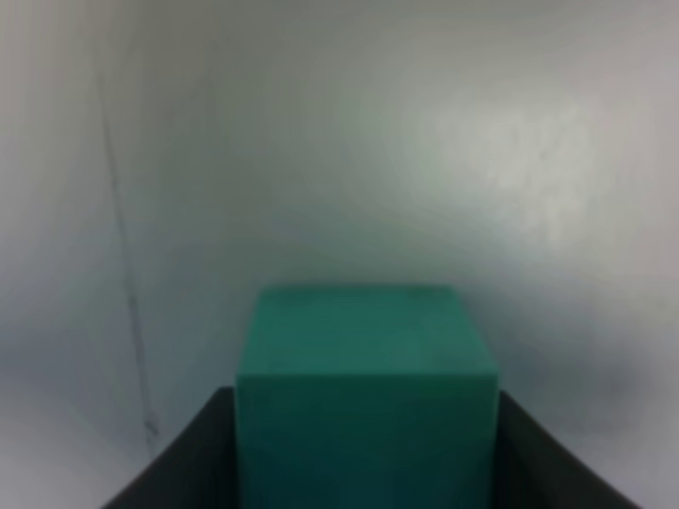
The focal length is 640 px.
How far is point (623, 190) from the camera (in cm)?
12.4
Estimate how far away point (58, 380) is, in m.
0.138
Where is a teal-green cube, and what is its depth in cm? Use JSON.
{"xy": [366, 386], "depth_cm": 10.3}
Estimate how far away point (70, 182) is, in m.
0.128
